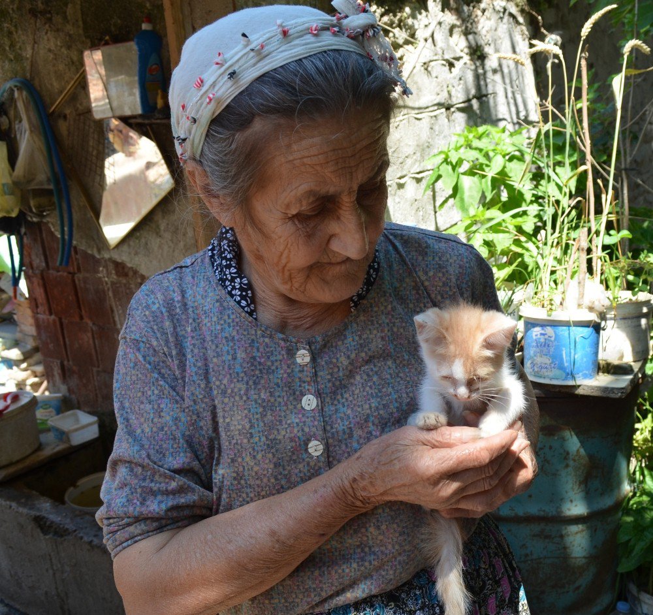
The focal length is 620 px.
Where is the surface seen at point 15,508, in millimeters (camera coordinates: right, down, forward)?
(-1762, 1140, 3543)

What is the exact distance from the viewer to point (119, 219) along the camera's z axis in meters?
3.71

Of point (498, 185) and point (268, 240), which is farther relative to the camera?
point (498, 185)

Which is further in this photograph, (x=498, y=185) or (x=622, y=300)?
(x=498, y=185)

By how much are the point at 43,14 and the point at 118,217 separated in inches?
50.3

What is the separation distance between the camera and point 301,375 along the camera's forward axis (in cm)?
144

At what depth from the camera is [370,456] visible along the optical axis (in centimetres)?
129

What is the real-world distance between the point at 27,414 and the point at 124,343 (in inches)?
116

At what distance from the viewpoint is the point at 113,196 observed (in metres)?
3.70

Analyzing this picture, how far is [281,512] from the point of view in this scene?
1.32 metres

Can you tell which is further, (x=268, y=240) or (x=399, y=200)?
(x=399, y=200)

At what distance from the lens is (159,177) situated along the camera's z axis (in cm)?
337

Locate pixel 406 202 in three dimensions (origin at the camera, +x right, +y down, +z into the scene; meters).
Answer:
(0.48, -0.63, 3.71)

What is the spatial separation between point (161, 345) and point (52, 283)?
336cm

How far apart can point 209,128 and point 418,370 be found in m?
0.75

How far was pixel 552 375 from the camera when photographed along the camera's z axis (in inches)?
107

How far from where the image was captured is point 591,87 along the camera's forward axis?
4.17 metres

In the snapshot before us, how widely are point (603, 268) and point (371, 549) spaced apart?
7.34ft

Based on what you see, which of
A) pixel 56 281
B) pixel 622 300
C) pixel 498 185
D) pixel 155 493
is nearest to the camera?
pixel 155 493

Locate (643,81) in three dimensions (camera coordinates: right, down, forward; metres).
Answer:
(2.28, -1.63, 4.50)

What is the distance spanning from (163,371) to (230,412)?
0.59 ft

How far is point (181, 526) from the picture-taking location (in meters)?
1.38

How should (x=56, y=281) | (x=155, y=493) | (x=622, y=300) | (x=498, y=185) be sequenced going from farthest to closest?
(x=56, y=281) → (x=498, y=185) → (x=622, y=300) → (x=155, y=493)
